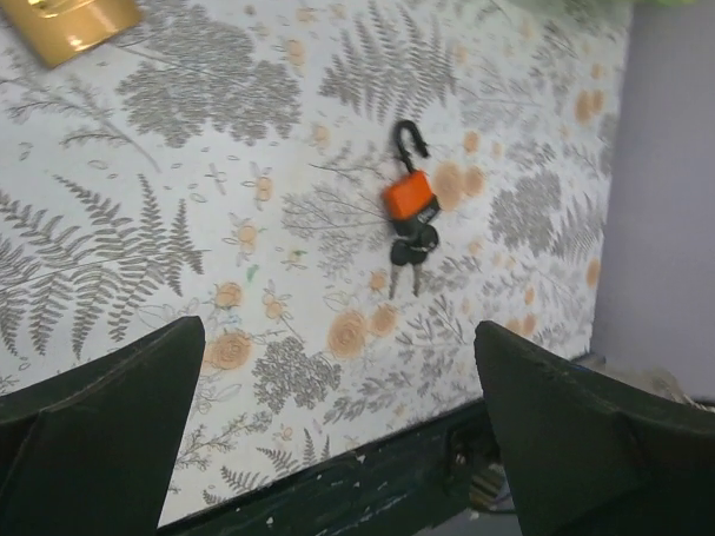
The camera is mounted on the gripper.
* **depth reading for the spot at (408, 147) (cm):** 40.3
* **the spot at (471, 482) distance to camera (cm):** 54.4
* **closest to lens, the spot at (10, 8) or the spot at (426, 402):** spot at (10, 8)
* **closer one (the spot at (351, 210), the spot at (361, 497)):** spot at (351, 210)
